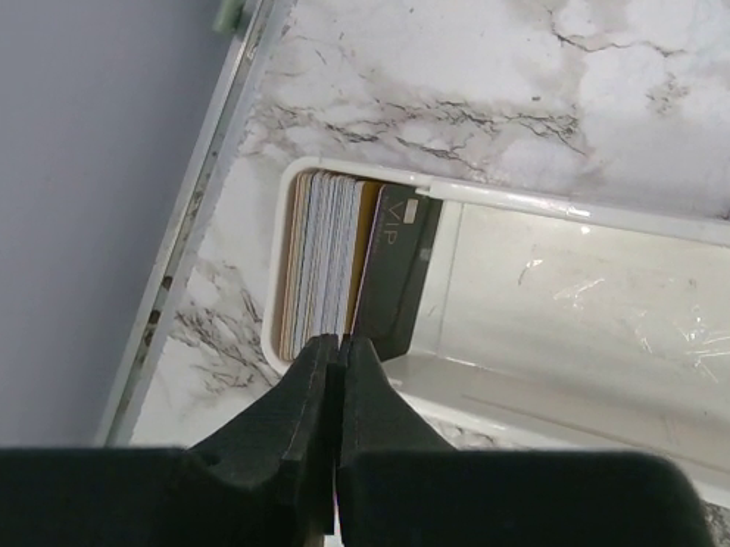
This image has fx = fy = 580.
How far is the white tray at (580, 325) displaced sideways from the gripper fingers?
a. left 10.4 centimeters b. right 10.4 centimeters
b. right 10.4 centimeters
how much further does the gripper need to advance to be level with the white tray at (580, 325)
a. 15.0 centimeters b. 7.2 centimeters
b. 7.2 centimeters
